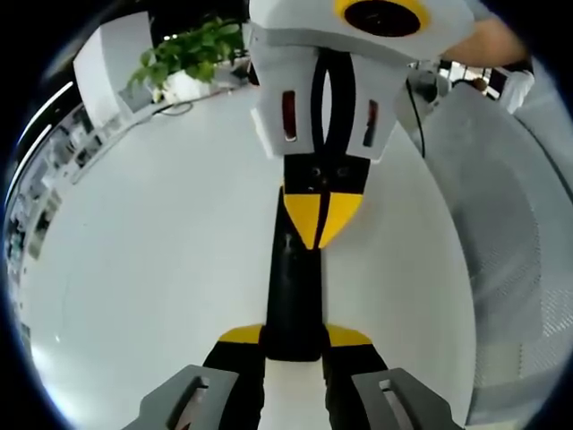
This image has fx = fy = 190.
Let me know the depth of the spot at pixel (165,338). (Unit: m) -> about 0.115 m
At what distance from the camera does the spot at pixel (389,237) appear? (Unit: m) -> about 0.164 m
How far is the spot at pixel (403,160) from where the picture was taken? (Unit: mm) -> about 232 mm
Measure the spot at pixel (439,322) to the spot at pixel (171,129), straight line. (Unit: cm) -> about 58.3 cm
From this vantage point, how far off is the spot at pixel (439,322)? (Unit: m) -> about 0.117 m
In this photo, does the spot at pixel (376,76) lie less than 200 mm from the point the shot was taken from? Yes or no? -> yes
